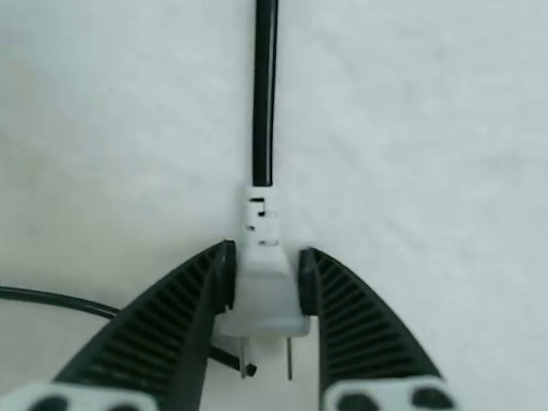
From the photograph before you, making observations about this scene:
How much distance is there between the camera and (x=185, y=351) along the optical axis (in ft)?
0.31

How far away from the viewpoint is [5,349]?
0.16m

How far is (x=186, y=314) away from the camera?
103 mm

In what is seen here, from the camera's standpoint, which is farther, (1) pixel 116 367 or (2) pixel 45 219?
(2) pixel 45 219

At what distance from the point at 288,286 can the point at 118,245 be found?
57mm

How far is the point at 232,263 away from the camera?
0.435 feet

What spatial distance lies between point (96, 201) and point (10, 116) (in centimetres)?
3.5

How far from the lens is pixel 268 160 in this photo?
5.30 inches

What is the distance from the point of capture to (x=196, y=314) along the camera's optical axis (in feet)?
0.34

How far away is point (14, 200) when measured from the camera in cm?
14.3

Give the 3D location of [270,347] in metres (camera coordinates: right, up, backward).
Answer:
(-0.001, -0.047, -0.148)

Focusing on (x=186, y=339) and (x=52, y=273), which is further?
(x=52, y=273)

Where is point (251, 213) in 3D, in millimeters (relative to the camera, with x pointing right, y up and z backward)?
(-7, -3, -137)

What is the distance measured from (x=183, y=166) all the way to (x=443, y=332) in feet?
0.33

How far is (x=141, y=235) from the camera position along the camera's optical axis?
0.14m

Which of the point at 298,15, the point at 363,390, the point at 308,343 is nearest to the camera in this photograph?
the point at 363,390

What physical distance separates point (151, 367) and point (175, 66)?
8.1 cm

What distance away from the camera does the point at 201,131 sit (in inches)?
5.19

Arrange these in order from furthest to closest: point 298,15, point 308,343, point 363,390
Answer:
point 308,343 → point 298,15 → point 363,390

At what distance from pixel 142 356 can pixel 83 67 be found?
8.5cm

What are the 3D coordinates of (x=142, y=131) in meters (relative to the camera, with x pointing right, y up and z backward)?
(-0.039, 0.022, -0.133)
